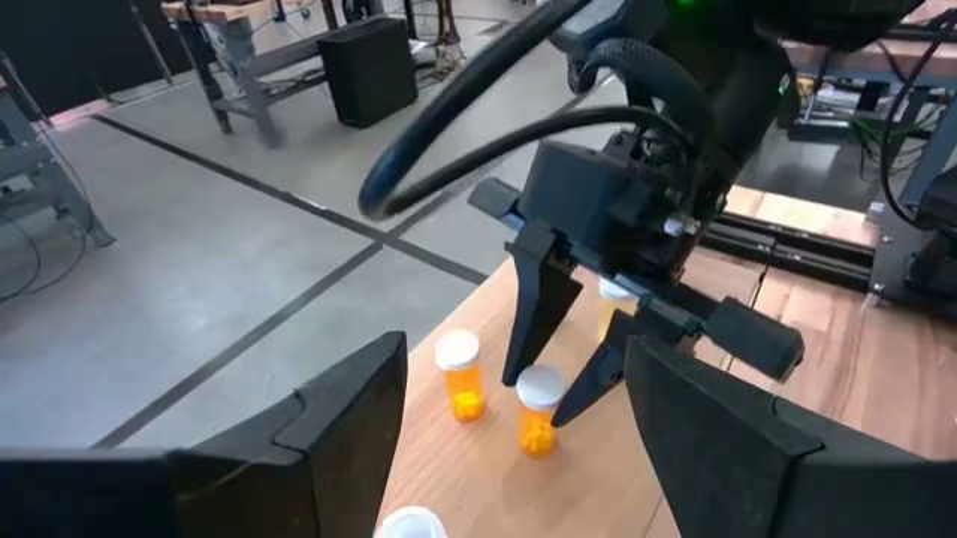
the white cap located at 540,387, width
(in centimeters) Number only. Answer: 2.6
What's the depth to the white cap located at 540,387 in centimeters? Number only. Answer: 26.1
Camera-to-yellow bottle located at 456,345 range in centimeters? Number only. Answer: 29.1
